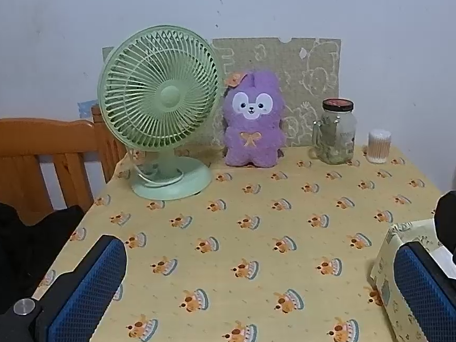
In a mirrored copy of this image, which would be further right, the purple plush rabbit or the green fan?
The green fan
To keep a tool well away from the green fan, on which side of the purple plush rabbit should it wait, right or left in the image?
Right
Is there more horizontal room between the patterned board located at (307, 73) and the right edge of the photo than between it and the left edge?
No
